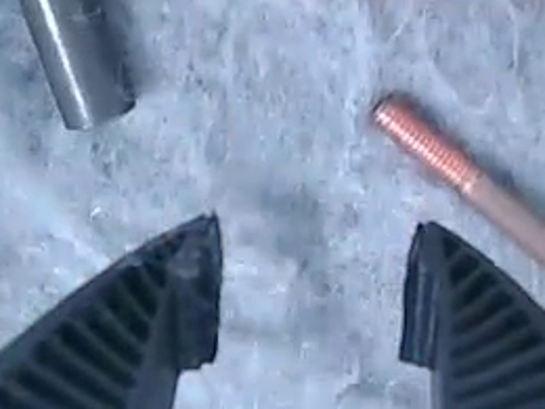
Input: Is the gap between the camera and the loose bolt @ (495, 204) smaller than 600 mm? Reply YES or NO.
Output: YES
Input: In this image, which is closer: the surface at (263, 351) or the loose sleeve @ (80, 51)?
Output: I'd say the loose sleeve @ (80, 51).
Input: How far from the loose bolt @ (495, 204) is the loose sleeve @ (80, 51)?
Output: Estimated: 111 mm.
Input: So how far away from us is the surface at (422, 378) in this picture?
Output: Around 264 mm.
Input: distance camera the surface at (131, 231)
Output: 256 mm or so.
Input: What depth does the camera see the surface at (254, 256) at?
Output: That's 256 mm.
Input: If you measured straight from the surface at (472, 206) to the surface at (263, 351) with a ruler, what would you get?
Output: I get 69 mm.
